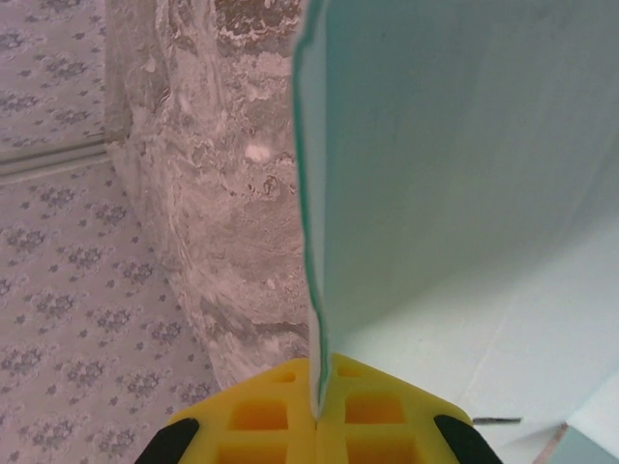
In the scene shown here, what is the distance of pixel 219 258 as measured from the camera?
1.297ft

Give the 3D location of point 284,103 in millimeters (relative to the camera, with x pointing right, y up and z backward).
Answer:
(-15, 74, -218)

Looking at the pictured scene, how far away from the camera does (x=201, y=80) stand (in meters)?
0.28

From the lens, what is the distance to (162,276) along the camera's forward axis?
0.67 meters

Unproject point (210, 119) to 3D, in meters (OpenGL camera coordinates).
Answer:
(-0.079, 0.089, -0.297)

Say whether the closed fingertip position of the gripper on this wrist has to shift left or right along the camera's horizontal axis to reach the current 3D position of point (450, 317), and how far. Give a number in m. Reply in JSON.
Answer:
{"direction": "right", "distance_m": 0.049}

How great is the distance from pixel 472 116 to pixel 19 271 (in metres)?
0.69

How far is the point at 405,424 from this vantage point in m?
0.06

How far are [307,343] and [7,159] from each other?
602mm

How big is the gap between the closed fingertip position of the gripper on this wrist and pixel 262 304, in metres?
0.26

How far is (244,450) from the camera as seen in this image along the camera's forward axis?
0.191 feet

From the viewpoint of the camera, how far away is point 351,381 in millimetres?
76

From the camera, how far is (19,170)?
2.007 feet

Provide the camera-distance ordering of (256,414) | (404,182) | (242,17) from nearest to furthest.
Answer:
(256,414)
(404,182)
(242,17)

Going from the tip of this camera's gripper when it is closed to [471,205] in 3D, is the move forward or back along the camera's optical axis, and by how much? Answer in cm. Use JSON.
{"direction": "forward", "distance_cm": 2.8}

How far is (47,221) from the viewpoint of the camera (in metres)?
0.62

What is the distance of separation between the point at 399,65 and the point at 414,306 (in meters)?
0.08

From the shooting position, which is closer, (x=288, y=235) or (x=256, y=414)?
(x=256, y=414)

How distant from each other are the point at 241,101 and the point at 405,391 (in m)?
0.23

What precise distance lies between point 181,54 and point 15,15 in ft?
0.82

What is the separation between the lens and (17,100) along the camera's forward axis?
506 millimetres

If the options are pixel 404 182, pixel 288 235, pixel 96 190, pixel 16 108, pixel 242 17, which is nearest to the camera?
pixel 404 182

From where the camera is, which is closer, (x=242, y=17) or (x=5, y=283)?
(x=242, y=17)

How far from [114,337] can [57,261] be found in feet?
0.51

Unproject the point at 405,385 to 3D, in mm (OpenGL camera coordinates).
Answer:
(19, -30, -74)

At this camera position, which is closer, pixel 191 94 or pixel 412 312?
pixel 412 312

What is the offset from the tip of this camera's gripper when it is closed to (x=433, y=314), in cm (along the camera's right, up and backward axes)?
(4.3, 0.6, -4.2)
